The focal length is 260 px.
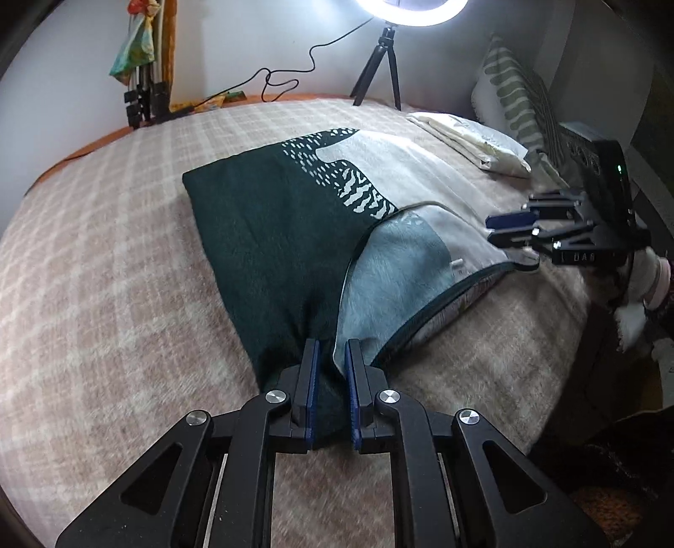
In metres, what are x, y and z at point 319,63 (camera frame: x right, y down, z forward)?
(-0.025, -0.457, 0.402)

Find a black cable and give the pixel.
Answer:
[295,71]

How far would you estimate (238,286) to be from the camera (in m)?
0.131

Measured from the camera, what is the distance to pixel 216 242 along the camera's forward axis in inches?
5.75

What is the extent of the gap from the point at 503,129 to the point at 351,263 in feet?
2.898

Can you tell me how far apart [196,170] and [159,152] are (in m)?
0.123

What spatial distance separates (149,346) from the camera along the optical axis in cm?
11.2

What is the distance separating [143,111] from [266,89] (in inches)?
9.74

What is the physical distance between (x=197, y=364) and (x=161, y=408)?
0.103 feet

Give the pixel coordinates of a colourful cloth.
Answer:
[135, 46]

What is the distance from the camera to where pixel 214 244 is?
0.145m

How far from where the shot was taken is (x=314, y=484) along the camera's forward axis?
89 mm

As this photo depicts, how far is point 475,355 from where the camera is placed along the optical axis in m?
0.144

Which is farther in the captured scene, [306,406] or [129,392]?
[129,392]

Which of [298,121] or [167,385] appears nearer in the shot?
[167,385]

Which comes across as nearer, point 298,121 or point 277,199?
point 277,199

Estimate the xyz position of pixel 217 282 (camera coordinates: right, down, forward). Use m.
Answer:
(-0.064, 0.000, 0.136)

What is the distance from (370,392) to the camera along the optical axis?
0.079 m

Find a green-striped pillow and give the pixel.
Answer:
(518, 92)

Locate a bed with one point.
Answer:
[105, 261]

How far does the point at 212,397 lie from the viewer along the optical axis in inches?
4.17
